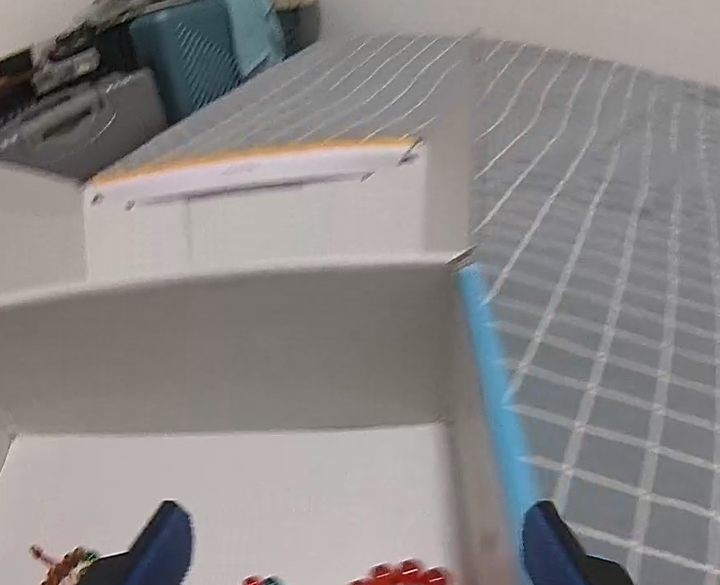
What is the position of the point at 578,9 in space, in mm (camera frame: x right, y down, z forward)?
(464, -641, 918)

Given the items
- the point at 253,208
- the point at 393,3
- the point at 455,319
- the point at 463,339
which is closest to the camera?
the point at 463,339

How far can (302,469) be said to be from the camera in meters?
0.28

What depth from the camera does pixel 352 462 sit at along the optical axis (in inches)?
11.18

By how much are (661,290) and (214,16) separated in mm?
1021

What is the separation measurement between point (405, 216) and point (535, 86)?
598mm

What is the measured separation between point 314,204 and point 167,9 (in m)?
0.78

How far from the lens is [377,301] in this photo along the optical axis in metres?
0.25

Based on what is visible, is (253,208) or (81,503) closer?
(81,503)

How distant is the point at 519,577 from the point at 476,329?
0.10 m

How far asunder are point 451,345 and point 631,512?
14.1 centimetres

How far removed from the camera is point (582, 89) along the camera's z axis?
849 mm

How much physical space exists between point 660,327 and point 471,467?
0.828 ft

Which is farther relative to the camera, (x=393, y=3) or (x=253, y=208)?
(x=393, y=3)

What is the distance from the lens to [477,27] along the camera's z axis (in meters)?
1.06

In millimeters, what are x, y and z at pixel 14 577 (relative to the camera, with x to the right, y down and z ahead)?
(-217, 164, 223)

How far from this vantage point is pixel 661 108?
2.596ft

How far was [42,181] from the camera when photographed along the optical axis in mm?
394

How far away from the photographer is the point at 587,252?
1.513 ft

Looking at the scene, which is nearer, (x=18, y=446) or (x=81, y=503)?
(x=81, y=503)

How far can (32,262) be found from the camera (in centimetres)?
37.4

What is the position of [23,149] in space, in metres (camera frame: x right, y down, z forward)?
(-0.562, -0.267, 0.703)

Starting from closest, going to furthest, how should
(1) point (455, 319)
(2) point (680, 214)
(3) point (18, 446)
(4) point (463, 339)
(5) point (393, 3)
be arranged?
(4) point (463, 339)
(1) point (455, 319)
(3) point (18, 446)
(2) point (680, 214)
(5) point (393, 3)
